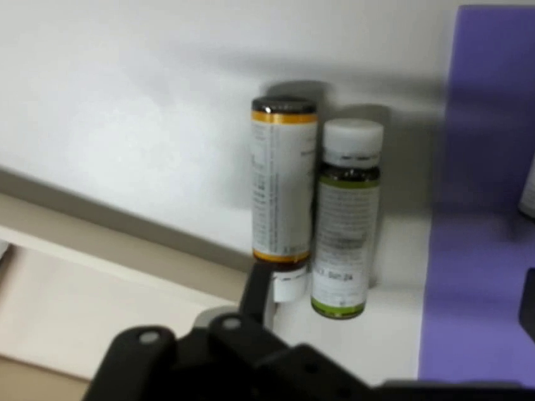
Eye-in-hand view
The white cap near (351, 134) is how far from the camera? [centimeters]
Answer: I'd say 16.5cm.
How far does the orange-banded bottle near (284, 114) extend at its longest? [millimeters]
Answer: Around 84mm long.
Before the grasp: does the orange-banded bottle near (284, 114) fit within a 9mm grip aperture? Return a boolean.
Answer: false
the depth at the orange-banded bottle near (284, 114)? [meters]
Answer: About 0.158m.
